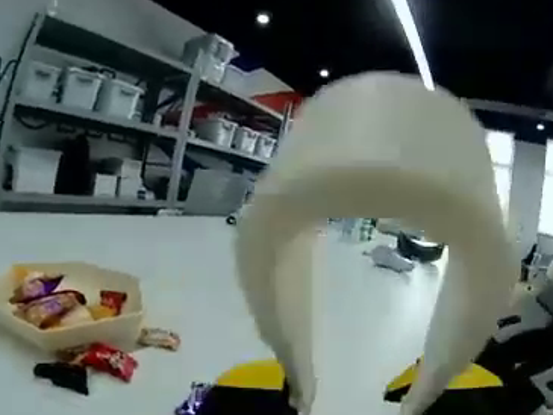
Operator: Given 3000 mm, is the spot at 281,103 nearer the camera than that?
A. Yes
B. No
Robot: B
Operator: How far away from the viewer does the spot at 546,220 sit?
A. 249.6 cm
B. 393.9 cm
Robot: B
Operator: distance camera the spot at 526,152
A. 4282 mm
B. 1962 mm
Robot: A
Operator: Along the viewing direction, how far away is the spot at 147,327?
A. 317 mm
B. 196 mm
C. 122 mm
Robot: A
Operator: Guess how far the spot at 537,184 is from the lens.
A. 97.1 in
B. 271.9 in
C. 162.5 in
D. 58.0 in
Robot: C
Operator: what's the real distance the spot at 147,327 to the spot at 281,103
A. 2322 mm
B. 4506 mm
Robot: B
